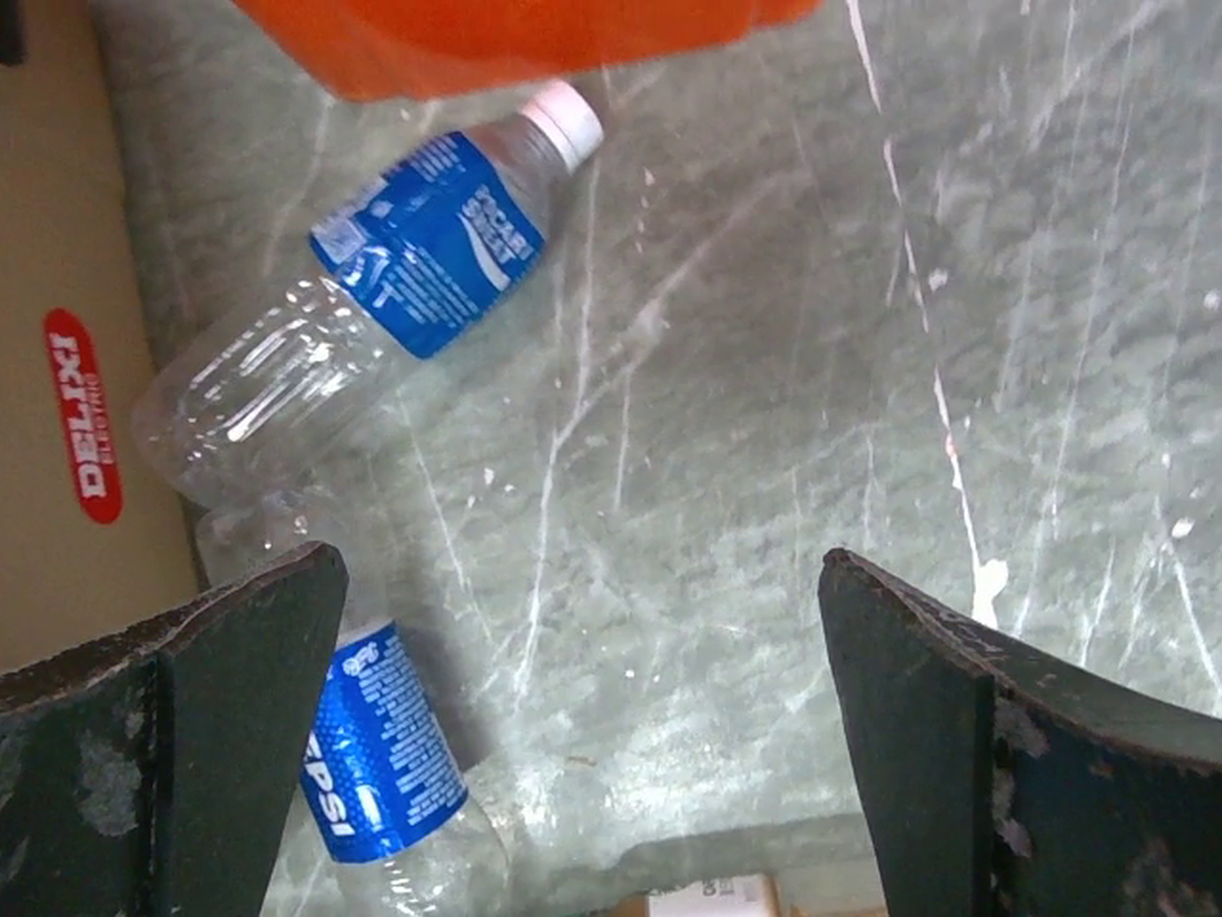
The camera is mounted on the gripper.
The longest side of the bottle @ x=252, y=405 is approximately 212 mm.
For the bottle @ x=252, y=405, the width is 63 mm.
